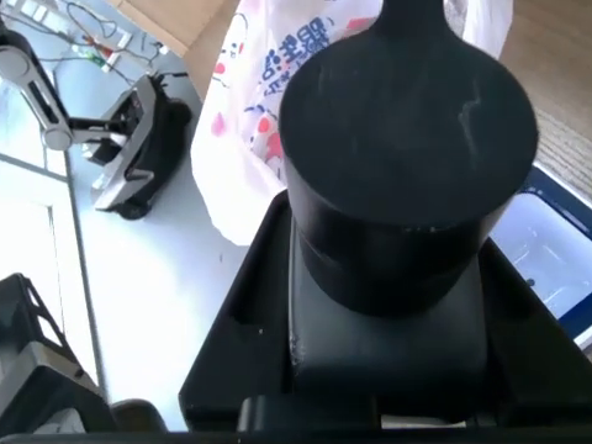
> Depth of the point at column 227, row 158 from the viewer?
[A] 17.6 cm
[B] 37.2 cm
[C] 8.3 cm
B
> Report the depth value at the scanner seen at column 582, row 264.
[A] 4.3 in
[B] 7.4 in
B
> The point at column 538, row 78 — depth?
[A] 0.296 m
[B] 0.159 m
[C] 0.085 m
A
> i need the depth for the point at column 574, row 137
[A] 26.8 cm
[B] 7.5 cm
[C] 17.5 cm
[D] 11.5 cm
A
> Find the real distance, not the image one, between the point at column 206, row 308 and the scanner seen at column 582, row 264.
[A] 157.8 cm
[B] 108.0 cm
A
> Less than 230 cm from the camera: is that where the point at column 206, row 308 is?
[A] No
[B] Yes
B
